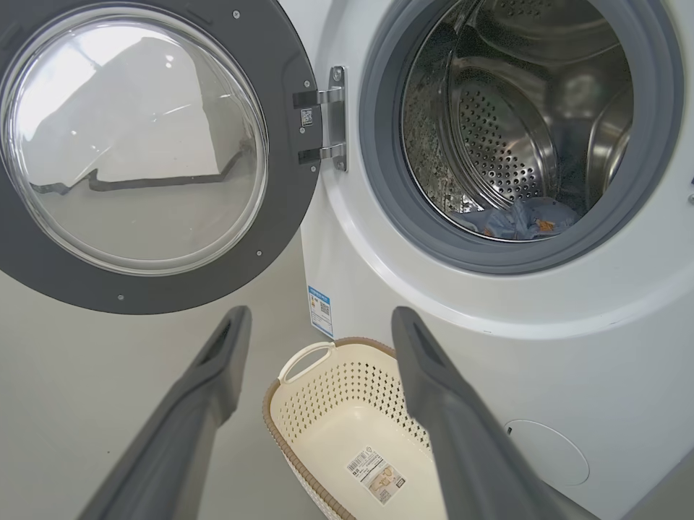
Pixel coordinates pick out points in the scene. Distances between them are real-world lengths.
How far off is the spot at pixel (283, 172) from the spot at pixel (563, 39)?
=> Approximately 0.462 metres.
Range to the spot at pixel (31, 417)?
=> It's roughly 0.577 metres from the lens.
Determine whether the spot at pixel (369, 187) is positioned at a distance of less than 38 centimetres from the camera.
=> nope
